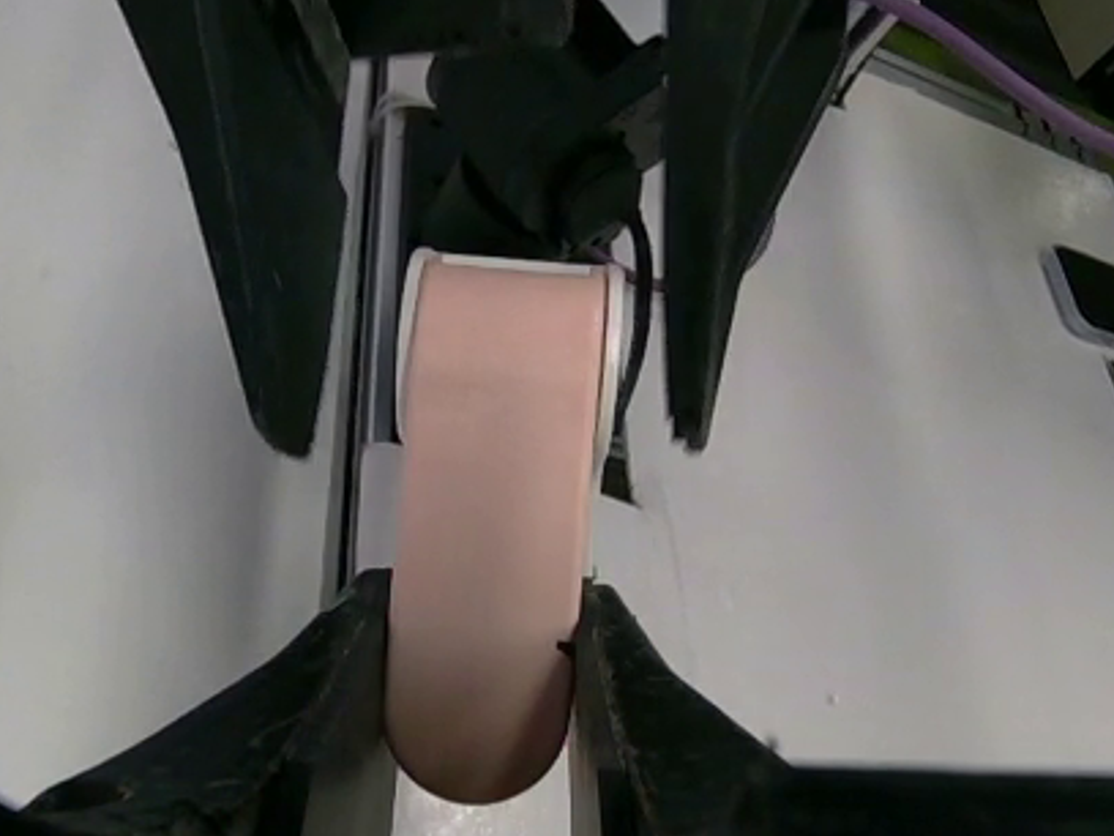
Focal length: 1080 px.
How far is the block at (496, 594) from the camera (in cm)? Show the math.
Actual size ≈ 6.5 cm
Endpoints: (481, 805), (521, 260)
Apparent size = sqrt((521 - 481)^2 + (805 - 260)^2) = 546 px
Depth = focal length * actual size / apparent size = 1080 * 6.5 / 546 = 12.9 cm
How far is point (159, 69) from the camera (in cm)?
13.5
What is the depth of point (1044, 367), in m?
0.680
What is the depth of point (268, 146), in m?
0.144
